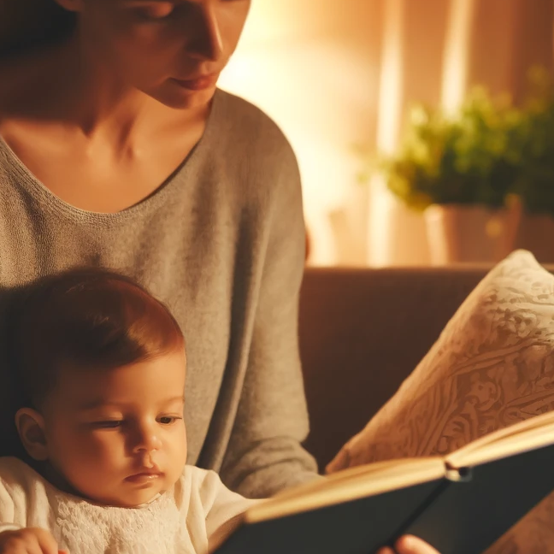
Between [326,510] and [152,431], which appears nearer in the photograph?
[326,510]

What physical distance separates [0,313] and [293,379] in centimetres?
41

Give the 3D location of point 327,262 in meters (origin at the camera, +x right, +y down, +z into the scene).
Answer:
(0.15, -0.05, 3.40)

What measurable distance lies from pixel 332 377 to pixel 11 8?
2.25 feet

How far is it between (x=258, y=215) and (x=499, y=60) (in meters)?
1.76

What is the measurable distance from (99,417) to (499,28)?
215cm

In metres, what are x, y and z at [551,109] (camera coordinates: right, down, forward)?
(0.60, -0.37, 2.51)

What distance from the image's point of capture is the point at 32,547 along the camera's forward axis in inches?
39.6

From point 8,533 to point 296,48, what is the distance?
2496 millimetres

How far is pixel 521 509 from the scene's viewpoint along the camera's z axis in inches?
41.6

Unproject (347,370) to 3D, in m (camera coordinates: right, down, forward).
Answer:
(0.10, 0.14, 1.63)

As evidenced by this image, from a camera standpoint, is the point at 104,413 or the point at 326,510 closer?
the point at 326,510

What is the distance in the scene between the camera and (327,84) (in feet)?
11.1

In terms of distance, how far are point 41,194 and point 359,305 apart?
1.89ft

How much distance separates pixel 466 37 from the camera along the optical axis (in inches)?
117

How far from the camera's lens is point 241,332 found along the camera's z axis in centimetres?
140

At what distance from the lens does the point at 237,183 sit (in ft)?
4.61

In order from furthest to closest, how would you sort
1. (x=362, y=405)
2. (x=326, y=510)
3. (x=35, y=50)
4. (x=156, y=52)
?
(x=362, y=405) → (x=35, y=50) → (x=156, y=52) → (x=326, y=510)

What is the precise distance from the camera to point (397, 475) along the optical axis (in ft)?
2.85

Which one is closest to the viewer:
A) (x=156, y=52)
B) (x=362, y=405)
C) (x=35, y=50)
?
(x=156, y=52)

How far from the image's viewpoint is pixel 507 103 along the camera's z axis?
9.23ft

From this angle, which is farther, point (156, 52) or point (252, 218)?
point (252, 218)

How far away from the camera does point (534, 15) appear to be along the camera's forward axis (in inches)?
118
